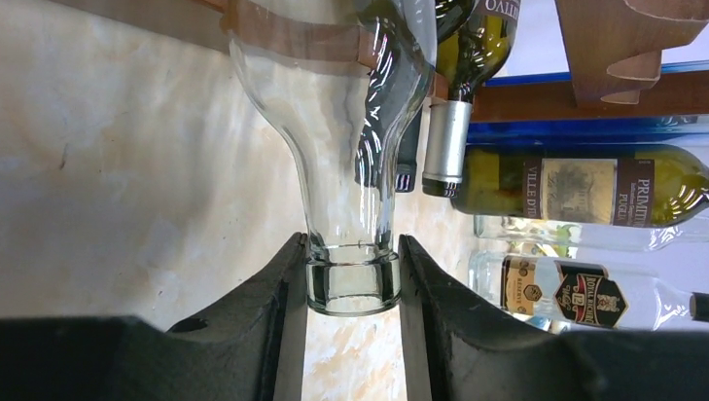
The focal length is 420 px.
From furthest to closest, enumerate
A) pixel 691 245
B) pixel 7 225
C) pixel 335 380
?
pixel 691 245, pixel 335 380, pixel 7 225

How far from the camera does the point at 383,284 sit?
0.130 meters

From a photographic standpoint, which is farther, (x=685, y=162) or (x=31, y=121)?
(x=685, y=162)

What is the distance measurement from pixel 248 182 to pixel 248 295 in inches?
3.65

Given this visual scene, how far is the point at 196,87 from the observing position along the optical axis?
152 millimetres

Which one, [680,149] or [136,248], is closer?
[136,248]

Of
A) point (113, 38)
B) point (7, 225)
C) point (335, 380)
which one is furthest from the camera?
point (335, 380)

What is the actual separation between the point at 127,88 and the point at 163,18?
2.8cm

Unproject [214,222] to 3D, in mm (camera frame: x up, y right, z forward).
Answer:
(-8, -54, 163)

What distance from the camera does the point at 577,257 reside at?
48.9 cm

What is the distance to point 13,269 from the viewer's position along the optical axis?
0.347 feet

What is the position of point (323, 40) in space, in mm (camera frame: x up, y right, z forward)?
(44, -9, 114)

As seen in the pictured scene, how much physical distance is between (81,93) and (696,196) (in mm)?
425

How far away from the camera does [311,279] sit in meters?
0.129

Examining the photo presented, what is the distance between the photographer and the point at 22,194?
4.20 inches

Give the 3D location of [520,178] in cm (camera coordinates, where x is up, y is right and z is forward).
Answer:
(2.1, 15.6, 39.2)

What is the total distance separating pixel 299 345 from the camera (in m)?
0.113

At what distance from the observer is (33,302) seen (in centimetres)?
11.0

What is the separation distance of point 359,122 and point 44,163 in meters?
0.086

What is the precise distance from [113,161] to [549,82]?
30.8cm

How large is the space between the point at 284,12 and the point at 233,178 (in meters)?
0.077

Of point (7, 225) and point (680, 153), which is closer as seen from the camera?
point (7, 225)

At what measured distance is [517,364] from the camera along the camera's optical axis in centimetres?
4.6
